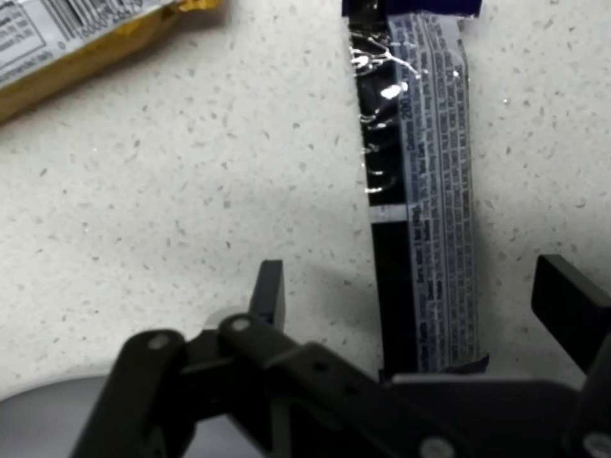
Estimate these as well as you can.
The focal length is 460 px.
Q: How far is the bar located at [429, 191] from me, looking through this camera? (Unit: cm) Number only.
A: 16.0
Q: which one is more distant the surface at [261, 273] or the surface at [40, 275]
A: surface at [40, 275]
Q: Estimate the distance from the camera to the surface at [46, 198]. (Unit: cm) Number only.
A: 19.0
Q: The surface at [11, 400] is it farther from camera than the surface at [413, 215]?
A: yes
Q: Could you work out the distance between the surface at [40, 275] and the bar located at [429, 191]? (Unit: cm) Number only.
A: 16.2
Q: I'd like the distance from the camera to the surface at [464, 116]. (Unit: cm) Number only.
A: 15.3
